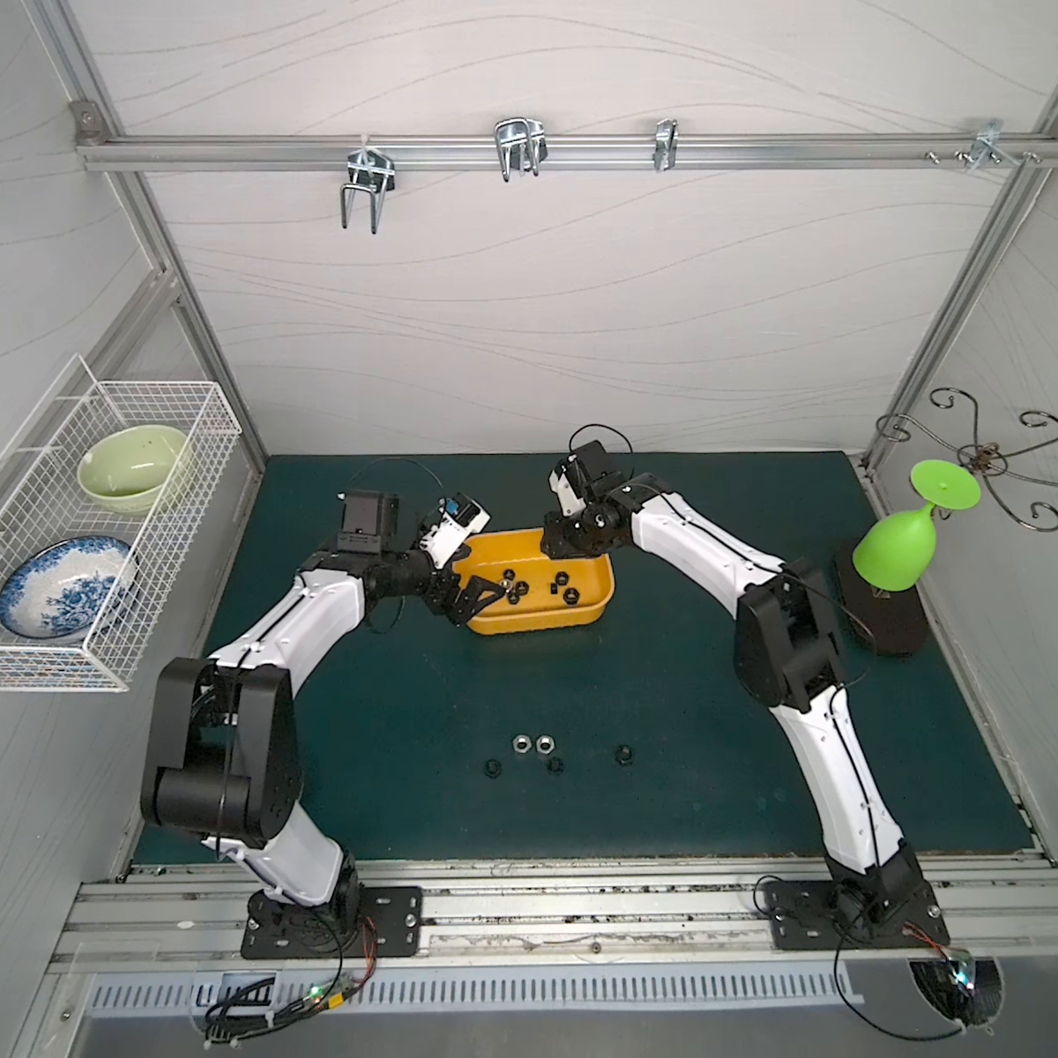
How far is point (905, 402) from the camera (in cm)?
113.7
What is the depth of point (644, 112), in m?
0.807
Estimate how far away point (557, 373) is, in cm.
114.4
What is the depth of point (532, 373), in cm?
114.3
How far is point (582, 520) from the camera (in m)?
0.865
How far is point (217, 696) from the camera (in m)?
0.499
